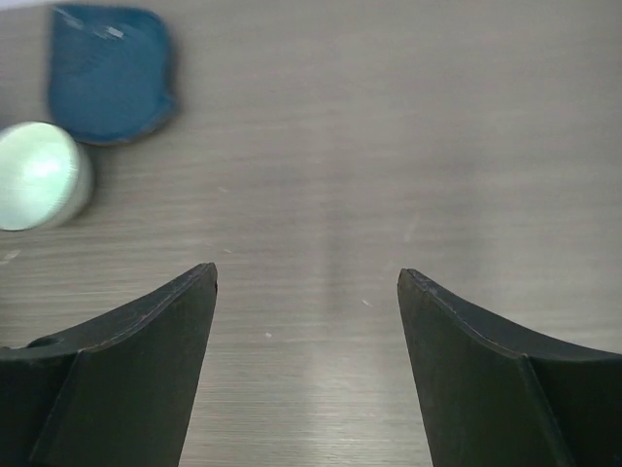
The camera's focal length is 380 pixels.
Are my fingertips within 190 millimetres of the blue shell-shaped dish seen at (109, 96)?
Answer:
No.
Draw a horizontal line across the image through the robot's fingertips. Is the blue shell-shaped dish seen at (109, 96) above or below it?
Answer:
Above.
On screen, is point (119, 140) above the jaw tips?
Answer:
Yes.
